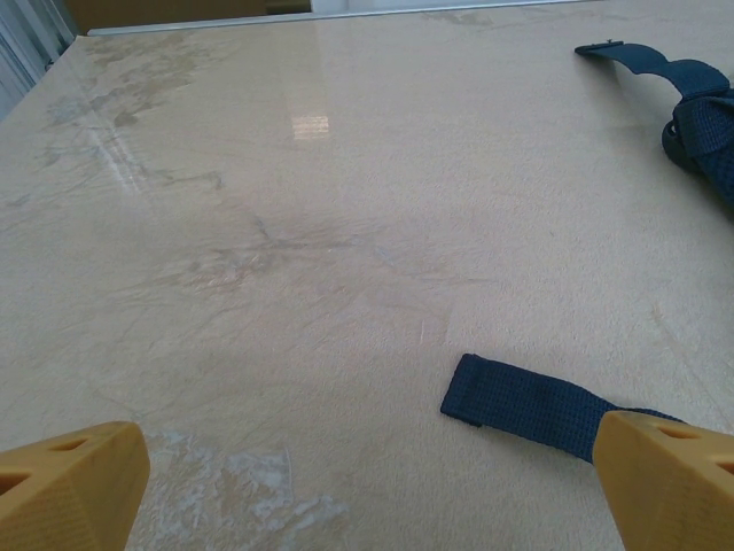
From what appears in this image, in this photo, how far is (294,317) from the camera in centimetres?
18.6

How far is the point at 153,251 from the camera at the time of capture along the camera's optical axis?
21.5cm

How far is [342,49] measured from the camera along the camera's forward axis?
0.328 m

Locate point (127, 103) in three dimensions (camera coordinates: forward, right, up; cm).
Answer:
(30.3, -16.1, 11.5)

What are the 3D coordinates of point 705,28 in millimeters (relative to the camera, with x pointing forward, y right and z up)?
(309, 239, 170)

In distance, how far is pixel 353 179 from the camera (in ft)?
0.779

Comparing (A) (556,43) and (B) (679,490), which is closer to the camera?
(B) (679,490)

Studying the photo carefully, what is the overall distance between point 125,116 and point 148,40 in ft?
0.369

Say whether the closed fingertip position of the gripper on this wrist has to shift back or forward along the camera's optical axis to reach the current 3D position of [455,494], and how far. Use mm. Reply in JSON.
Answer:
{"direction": "forward", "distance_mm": 46}

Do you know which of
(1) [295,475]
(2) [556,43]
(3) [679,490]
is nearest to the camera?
(3) [679,490]

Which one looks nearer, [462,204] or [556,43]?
[462,204]

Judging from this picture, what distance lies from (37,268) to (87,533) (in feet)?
0.601

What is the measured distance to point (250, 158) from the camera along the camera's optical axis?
255 mm

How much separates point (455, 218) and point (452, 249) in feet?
0.065

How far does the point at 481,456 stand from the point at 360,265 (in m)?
0.092

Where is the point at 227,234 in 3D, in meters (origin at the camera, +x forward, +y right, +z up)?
(0.219, -0.066, 0.019)

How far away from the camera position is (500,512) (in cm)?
13.6

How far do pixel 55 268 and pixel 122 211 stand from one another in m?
0.042

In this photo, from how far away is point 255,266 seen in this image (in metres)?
0.205

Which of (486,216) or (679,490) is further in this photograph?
(486,216)

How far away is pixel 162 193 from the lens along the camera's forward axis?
242mm

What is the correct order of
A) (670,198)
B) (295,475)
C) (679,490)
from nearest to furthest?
1. (679,490)
2. (295,475)
3. (670,198)

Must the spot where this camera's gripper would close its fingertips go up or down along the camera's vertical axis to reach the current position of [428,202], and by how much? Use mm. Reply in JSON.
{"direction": "up", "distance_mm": 69}

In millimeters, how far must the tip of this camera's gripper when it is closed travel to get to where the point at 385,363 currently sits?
77

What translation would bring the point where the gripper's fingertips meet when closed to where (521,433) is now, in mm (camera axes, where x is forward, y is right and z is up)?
(52, 51, -18)

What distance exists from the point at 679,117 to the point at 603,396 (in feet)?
0.474

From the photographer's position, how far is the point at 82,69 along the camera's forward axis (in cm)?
34.2
